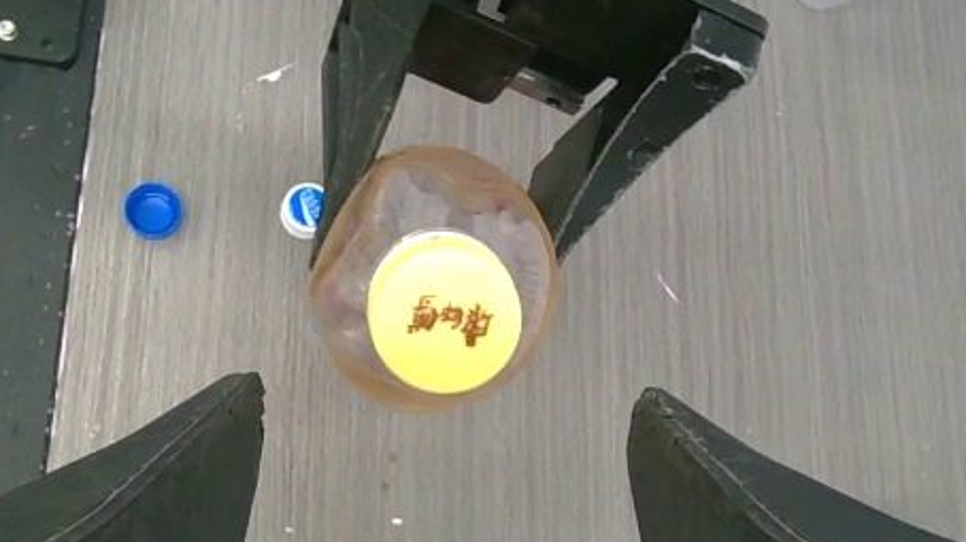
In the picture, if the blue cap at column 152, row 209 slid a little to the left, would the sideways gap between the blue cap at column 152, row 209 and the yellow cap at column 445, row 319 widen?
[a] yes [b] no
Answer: [a] yes
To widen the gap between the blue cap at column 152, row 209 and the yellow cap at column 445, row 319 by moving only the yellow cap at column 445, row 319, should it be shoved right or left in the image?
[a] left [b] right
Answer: [b] right
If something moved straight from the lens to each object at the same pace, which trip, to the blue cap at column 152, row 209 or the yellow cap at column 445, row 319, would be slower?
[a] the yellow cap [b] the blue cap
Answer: [b] the blue cap
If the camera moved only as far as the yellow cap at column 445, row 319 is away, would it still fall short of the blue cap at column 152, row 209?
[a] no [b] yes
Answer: [b] yes
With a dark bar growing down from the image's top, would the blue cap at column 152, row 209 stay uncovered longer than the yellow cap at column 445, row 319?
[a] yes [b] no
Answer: [b] no
